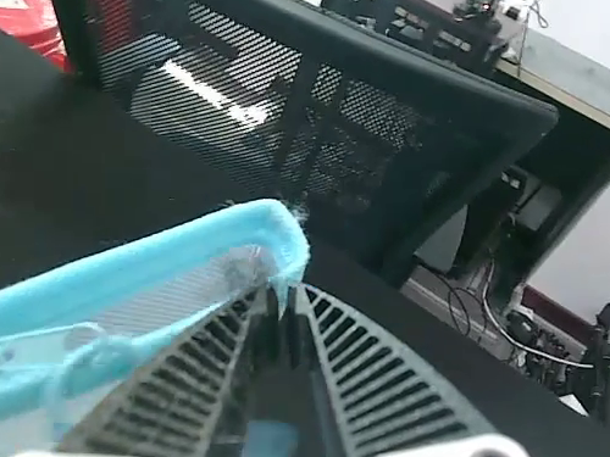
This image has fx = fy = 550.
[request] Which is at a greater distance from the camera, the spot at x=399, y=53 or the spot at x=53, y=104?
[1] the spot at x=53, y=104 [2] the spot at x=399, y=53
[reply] 1
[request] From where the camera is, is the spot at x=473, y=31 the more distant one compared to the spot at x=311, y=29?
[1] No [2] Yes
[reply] 2
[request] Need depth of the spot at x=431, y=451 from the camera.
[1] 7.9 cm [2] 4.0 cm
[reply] 1
